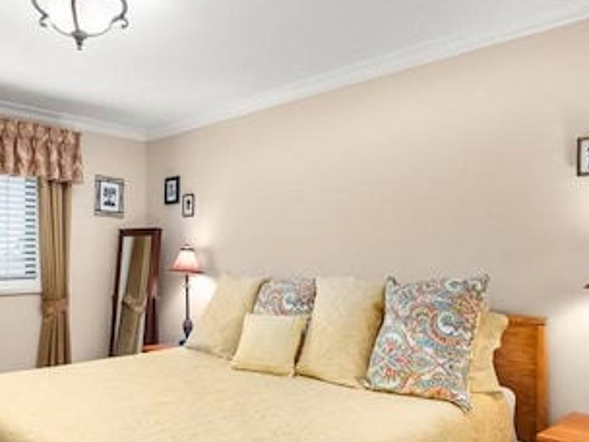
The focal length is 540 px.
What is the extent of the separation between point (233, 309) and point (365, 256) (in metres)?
0.88

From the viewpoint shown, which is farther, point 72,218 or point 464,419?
point 72,218

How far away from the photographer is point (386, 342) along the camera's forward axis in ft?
8.70

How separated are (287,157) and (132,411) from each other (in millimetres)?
2330

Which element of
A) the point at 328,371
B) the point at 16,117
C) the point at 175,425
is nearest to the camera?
the point at 175,425

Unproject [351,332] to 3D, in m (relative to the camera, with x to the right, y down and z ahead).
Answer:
(0.27, 0.57, 2.82)

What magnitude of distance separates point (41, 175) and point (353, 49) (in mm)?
2473

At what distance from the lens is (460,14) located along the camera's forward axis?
294 centimetres

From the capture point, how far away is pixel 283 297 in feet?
10.6

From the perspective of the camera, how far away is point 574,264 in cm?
281

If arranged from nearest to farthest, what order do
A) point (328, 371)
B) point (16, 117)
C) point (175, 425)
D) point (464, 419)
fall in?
point (175, 425) < point (464, 419) < point (328, 371) < point (16, 117)

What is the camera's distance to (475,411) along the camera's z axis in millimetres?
2395

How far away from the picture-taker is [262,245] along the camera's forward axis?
4014mm

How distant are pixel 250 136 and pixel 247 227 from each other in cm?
68

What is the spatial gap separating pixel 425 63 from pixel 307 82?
2.55ft

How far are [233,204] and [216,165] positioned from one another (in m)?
0.38

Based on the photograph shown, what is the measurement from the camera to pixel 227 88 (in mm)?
3899

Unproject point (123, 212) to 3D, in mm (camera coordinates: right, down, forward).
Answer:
(-1567, -77, 4769)

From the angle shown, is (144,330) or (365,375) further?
(144,330)

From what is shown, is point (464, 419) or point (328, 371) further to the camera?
point (328, 371)

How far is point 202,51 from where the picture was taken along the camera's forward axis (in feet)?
10.5

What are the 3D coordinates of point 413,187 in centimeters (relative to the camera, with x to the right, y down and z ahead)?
(65, -18, 334)

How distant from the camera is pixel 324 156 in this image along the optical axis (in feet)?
12.3
